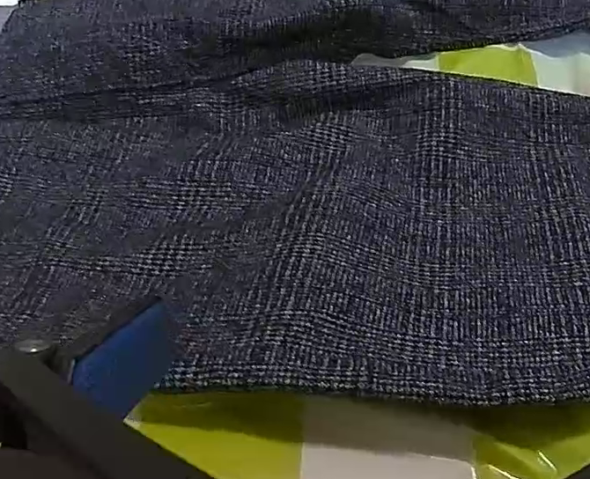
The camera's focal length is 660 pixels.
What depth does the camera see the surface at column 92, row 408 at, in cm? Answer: 8.4 centimetres
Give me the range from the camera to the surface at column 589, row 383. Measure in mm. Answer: 190 millimetres
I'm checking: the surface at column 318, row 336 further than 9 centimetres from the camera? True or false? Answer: true
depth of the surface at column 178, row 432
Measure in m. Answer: 0.212 metres
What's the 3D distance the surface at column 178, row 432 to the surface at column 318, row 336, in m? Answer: 0.058 metres
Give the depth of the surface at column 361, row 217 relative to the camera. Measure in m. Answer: 0.258 metres
